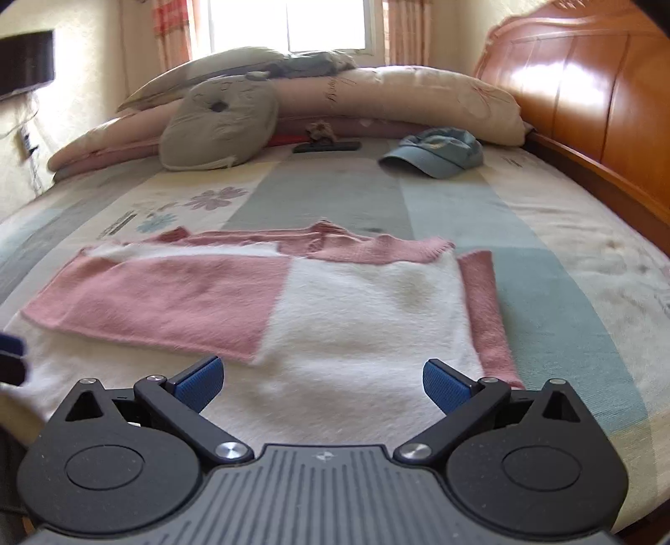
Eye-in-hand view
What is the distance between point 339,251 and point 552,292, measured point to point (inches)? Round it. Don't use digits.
Eight inches
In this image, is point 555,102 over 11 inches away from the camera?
Yep
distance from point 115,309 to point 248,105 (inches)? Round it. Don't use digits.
Twenty-five inches
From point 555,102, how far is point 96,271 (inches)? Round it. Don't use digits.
Forty-four inches
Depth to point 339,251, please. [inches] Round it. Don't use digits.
Eleven inches
